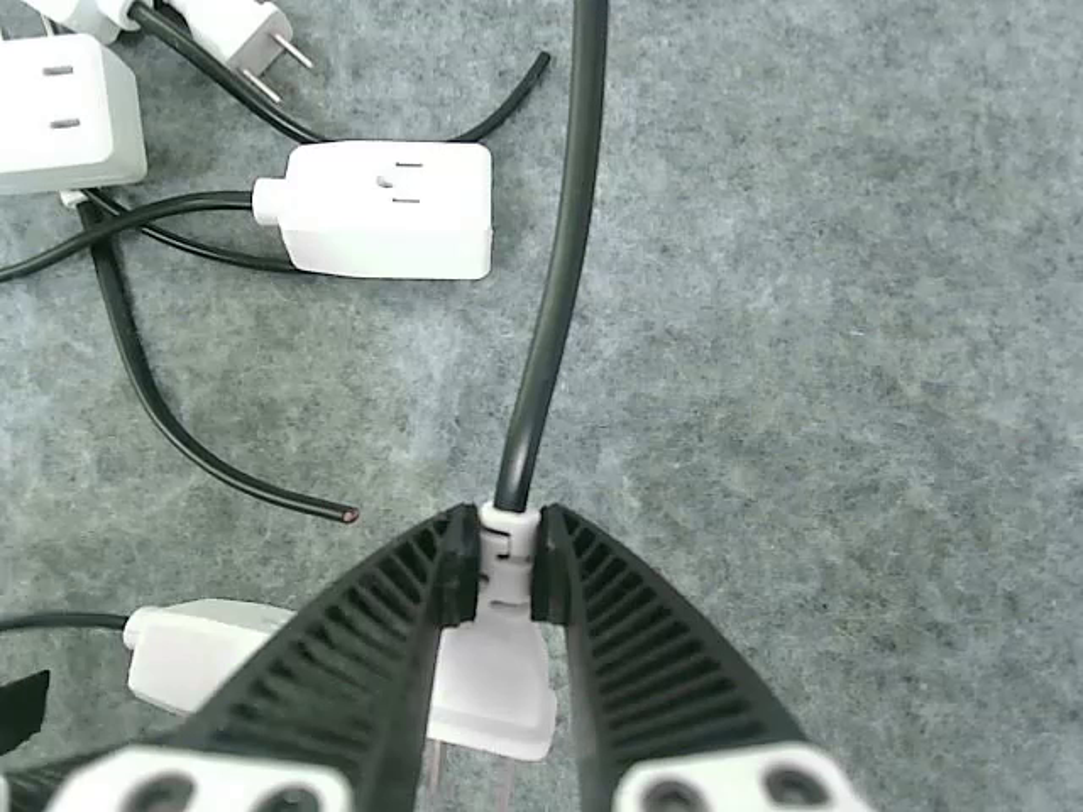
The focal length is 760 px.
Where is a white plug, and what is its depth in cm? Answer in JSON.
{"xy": [70, 93], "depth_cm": 17.4}
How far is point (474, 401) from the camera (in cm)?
19.9
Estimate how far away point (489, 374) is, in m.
0.200
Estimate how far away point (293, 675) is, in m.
0.088
